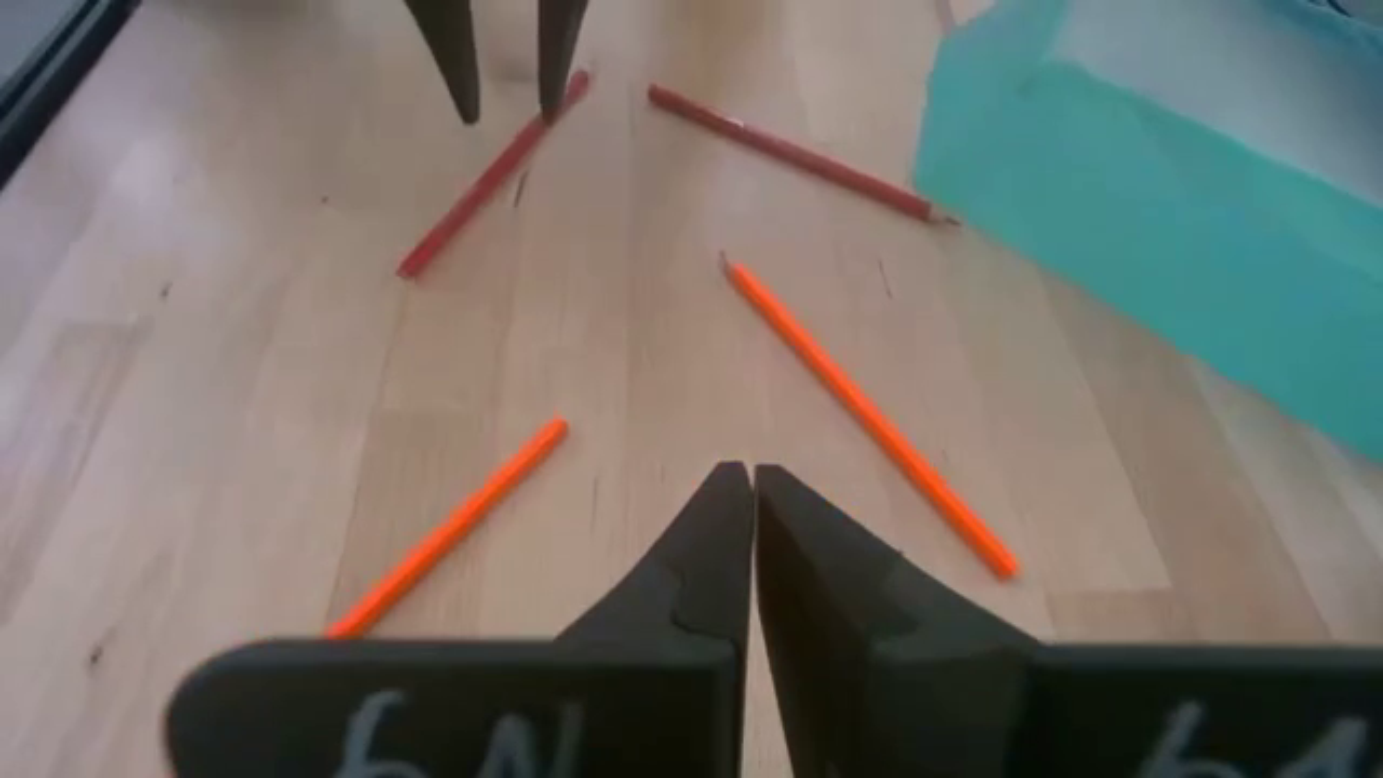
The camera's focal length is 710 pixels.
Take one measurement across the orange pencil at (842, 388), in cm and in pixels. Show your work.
Physical span ≈ 17.1 cm
Edge pixels: (723, 258), (1012, 573)
Span in pixels = √((1012 − 723)² + (573 − 258)²) = 427 px
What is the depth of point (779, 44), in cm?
41.7
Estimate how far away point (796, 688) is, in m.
0.08
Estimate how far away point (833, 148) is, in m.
0.36
